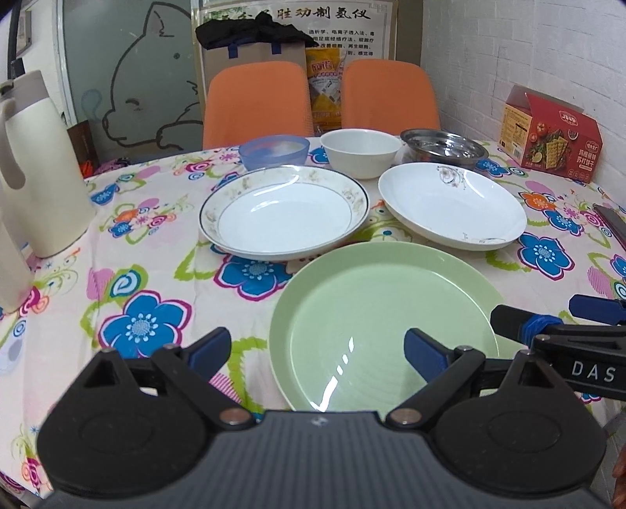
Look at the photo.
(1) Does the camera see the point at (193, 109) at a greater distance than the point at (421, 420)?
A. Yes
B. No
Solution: A
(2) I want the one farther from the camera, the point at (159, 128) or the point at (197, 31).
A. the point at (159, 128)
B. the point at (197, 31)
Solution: A
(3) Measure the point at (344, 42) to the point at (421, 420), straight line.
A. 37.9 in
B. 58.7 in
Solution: B
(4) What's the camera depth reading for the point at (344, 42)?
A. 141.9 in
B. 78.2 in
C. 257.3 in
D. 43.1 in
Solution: D
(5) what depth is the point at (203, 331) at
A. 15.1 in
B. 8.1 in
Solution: B
